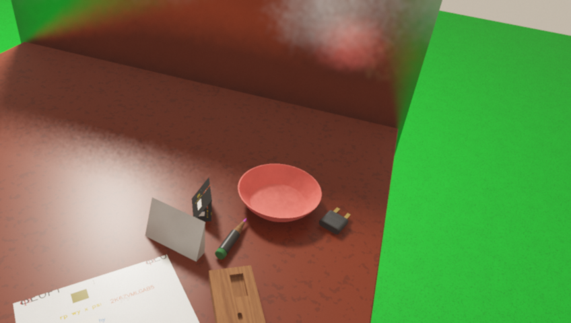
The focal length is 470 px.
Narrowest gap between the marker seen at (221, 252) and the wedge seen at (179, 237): 2 cm
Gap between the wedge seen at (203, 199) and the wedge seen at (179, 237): 4 cm
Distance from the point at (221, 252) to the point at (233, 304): 10 cm
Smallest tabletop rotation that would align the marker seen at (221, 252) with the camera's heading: 18°
